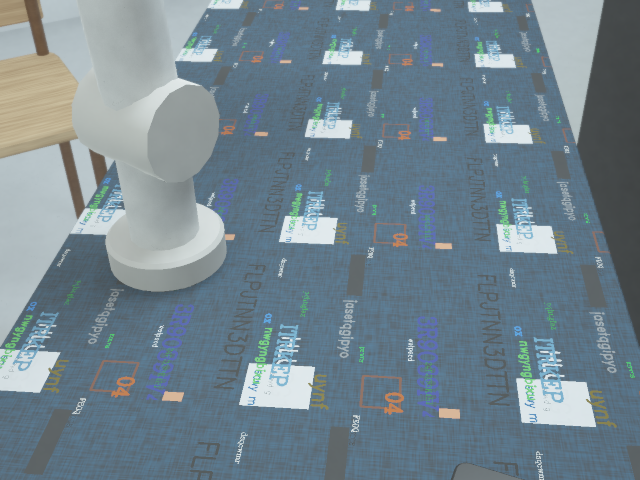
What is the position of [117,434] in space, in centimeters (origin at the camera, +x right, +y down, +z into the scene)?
(-16.3, 15.7, 64.9)

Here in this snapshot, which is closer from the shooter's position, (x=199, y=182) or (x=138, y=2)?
(x=138, y=2)

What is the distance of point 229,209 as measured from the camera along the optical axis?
91.1 centimetres

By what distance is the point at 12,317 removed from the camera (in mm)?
1820

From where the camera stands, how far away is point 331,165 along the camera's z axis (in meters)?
0.984

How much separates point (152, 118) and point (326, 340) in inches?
9.80

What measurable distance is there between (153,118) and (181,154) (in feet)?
0.175

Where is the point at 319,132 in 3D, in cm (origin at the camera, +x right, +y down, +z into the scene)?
(-0.1, -14.0, 105.3)

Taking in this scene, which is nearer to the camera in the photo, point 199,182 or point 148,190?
point 148,190

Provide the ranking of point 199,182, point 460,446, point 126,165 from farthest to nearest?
1. point 199,182
2. point 126,165
3. point 460,446

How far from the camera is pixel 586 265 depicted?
2.666 feet

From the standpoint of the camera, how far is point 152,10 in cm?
66.2

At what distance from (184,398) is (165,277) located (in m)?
0.144

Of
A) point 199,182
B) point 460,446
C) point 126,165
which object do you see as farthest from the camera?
point 199,182

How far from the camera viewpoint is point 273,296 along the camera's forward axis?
2.575ft

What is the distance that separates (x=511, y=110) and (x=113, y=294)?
59.5 centimetres

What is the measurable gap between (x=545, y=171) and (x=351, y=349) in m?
0.383

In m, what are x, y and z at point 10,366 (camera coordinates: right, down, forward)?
(-0.274, 0.112, 0.715)

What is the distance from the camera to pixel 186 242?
2.622 ft

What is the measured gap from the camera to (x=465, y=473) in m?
0.600

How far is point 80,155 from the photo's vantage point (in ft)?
7.913

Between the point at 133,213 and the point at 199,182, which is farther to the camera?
the point at 199,182

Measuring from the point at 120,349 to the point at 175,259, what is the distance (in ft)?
0.337
